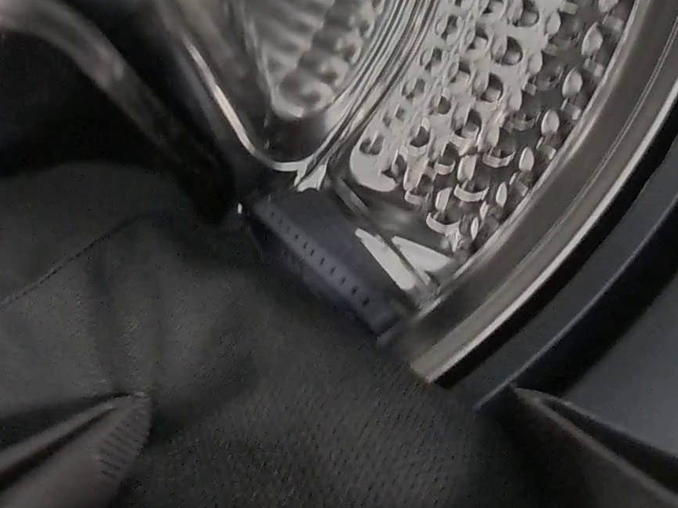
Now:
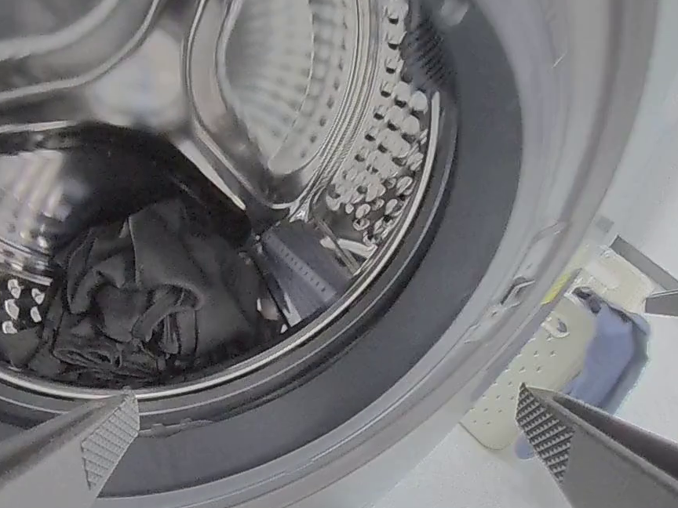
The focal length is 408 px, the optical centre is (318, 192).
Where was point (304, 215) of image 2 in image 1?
[319, 183]
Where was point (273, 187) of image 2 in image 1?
[274, 133]
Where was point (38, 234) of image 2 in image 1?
out of view
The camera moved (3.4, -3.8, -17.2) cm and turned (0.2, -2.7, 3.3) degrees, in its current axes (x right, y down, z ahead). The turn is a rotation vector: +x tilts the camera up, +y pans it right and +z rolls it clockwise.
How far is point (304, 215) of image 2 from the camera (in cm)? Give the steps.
Same point in image 1: (319, 183)
Lens distortion: small
With the camera's turn undone = (319, 183) rotated by (-0.2, 2.7, -3.3) degrees = (338, 184)
Disparity in x = 338 - 304 = 34 px
Pixels from centre = 338 - 318 = 20 px
Depth = (focal length * move right - pixels from centre * move ahead) / disparity = (408 * 3.4 - 20 * (-17.2)) / 34 = (1387.2 - (-344)) / 34 = 1731.2 / 34 = 50.9 cm
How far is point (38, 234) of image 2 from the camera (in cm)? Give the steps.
Same point in image 1: out of view, so can't triangulate
Depth by eye ~ 36.4 cm
